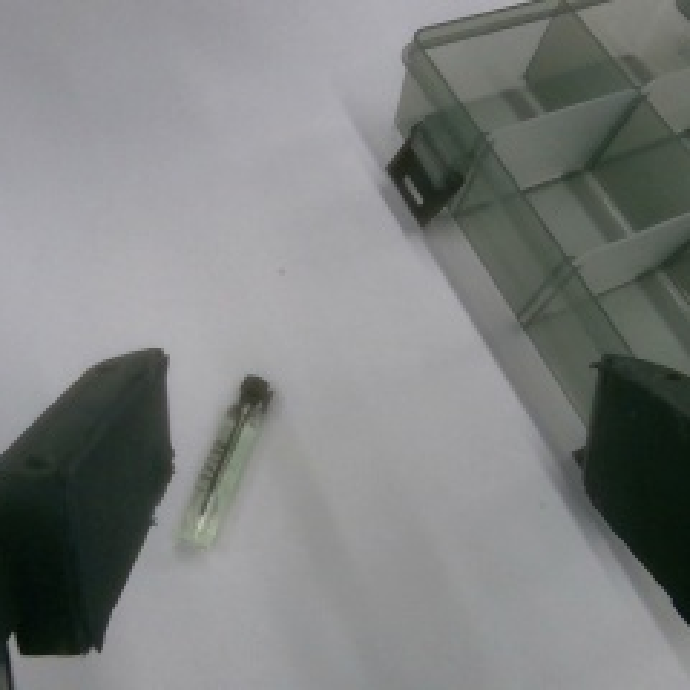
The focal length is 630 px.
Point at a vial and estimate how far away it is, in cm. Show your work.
Pixel: (225, 461)
Edge pixels: (193, 543), (259, 378)
Span in pixels = √((259 − 193)² + (543 − 378)²) = 178 px
Real span ≈ 5.1 cm
Depth = focal length × real span ÷ span in pixels = 630 × 5.1 ÷ 178 = 18.1 cm
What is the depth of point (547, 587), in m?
0.181
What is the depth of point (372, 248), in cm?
22.1
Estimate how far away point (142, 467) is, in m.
0.087
